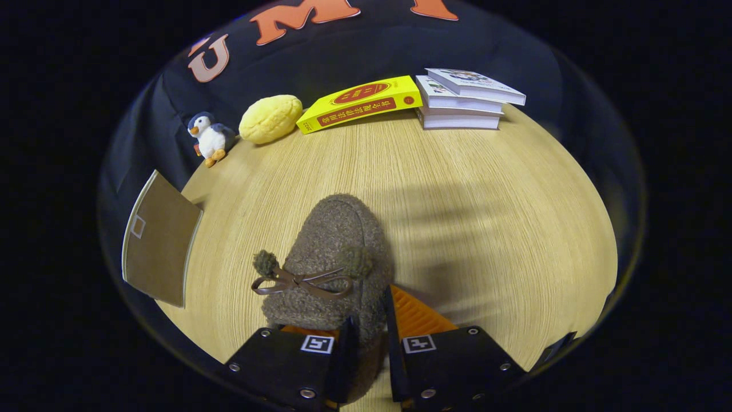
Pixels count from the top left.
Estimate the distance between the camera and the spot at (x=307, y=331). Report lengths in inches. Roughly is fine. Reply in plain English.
The camera is 3 inches from the spot at (x=307, y=331).
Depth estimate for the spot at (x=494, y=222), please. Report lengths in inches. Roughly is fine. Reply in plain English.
7 inches from the camera.
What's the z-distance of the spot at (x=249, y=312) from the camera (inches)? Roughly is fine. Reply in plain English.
7 inches.
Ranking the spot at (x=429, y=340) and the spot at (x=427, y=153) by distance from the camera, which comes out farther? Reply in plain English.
Probably the spot at (x=427, y=153).
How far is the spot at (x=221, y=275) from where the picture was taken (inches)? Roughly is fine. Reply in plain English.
I'd say 8 inches.
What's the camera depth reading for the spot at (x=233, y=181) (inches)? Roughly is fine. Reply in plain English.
That's 13 inches.
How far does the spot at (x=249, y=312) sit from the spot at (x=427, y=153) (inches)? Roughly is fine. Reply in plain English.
Close to 14 inches.
